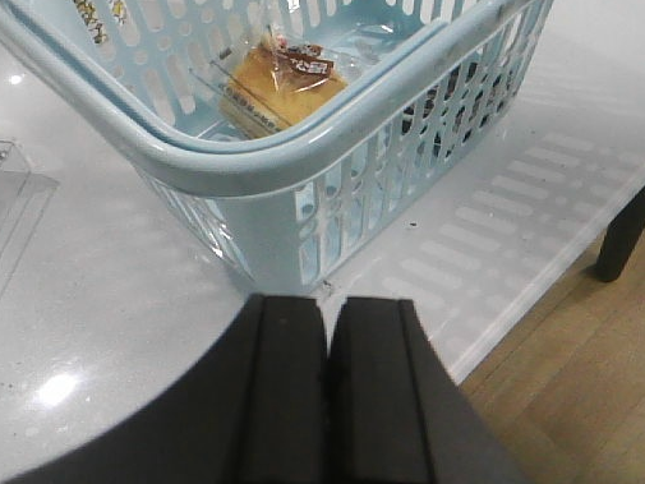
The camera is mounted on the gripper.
camera proximity the surface at x=91, y=143 vs the surface at x=268, y=147 ... the surface at x=268, y=147
depth to the surface at x=333, y=478 ... 76 mm
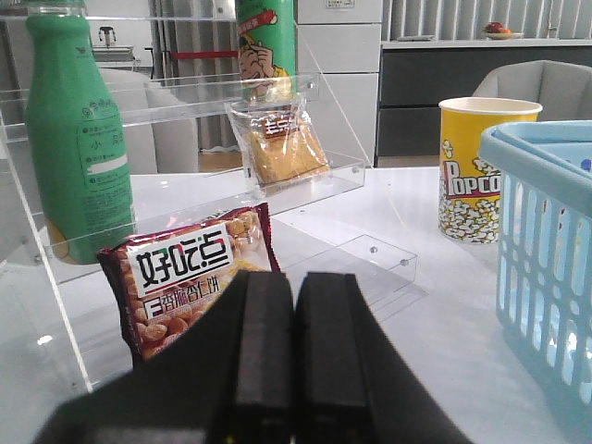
camera proximity the surface at x=400, y=306 vs the surface at x=507, y=178 ... the surface at x=507, y=178
depth to the surface at x=254, y=123 ... 469 mm
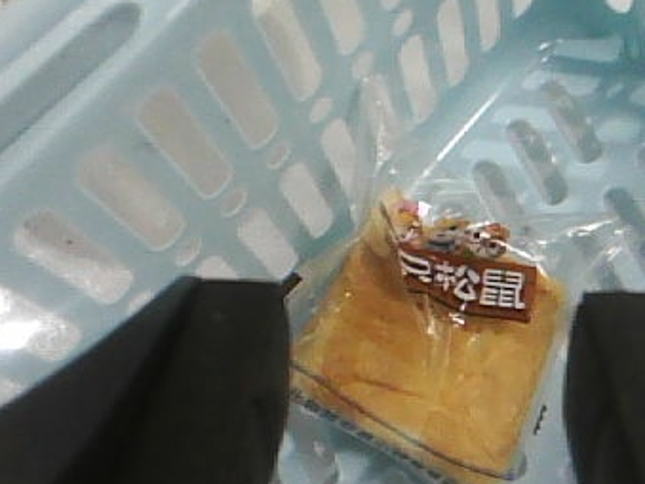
camera proximity the surface at x=604, y=460 vs the surface at x=390, y=193 ... the surface at x=604, y=460
depth to the surface at x=364, y=290 ... 284 mm
